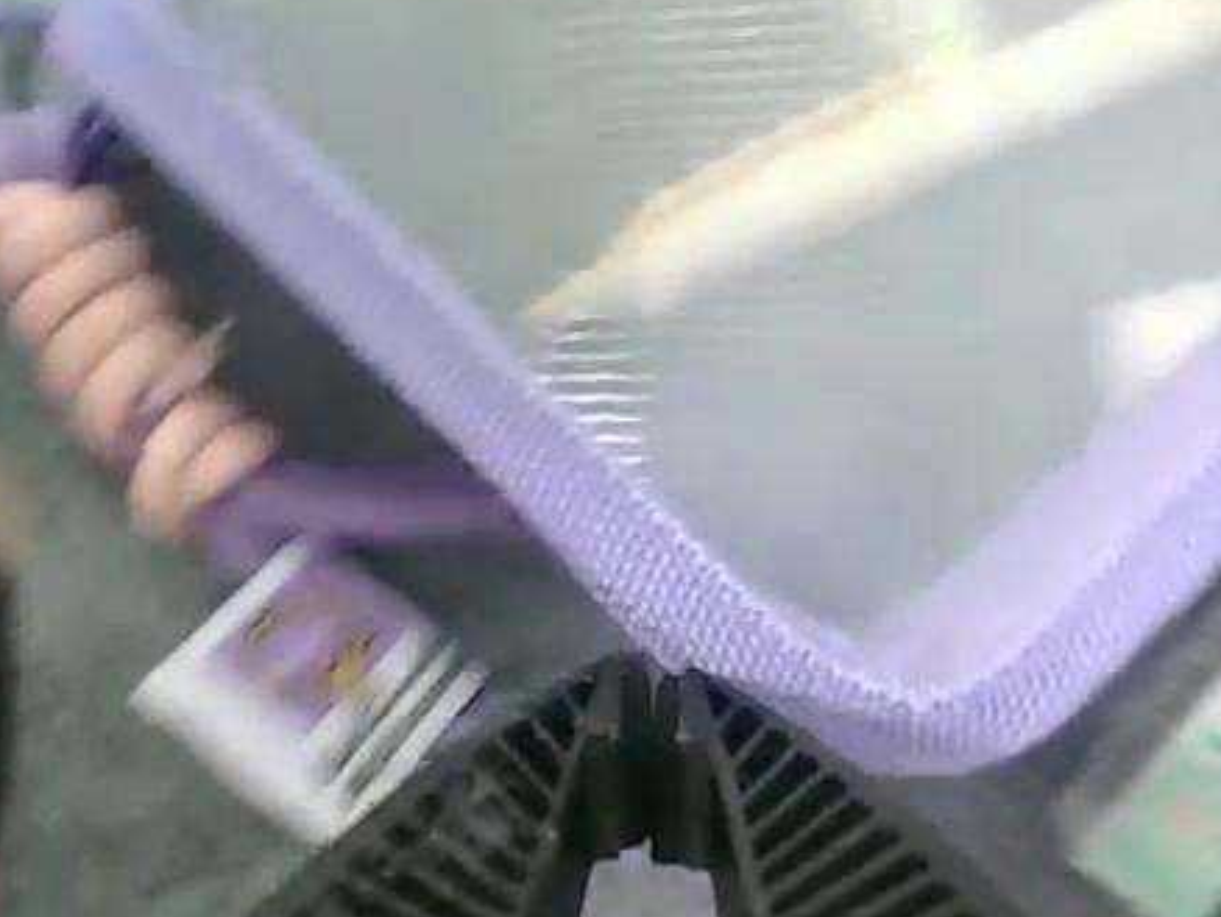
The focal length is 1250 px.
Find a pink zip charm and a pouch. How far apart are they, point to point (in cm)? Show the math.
Pink zip charm: pixel (104, 358), depth ~ 15.7 cm
Pouch: pixel (787, 160), depth ~ 15.3 cm
Gap across the image ~ 8.8 cm
Depth gap = 15.7 - 15.3 = 0.4 cm
Distance = sqrt(gap across the image**2 + depth gap**2) = sqrt(8.8**2 + 0.4**2) = 8.8 cm
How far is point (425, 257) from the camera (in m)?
0.156
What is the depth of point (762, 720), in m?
0.120
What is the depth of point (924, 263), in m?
0.152
